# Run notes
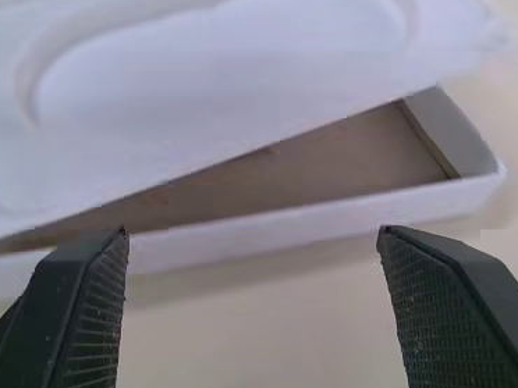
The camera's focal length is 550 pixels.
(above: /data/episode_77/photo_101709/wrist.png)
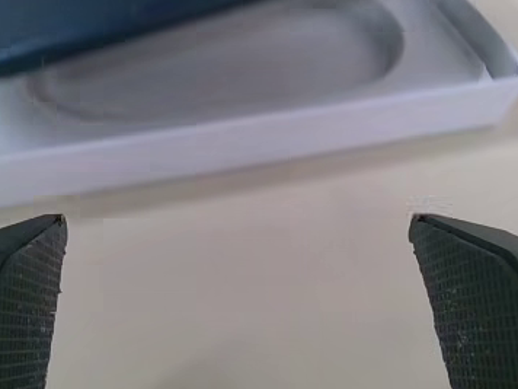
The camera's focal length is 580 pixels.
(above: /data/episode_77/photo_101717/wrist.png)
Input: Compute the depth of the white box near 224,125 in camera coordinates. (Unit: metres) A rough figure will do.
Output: 0.17 metres.
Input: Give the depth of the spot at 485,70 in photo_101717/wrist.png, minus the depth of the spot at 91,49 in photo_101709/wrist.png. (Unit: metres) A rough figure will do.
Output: 0.04 metres.
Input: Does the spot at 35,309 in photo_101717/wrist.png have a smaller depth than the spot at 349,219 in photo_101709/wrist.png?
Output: Yes.
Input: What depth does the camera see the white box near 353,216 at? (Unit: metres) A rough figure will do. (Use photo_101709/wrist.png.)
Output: 0.19 metres.
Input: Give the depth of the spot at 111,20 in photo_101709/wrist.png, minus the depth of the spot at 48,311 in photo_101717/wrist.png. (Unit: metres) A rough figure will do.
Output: 0.09 metres.
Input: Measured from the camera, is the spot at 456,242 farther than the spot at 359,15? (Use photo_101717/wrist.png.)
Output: No.
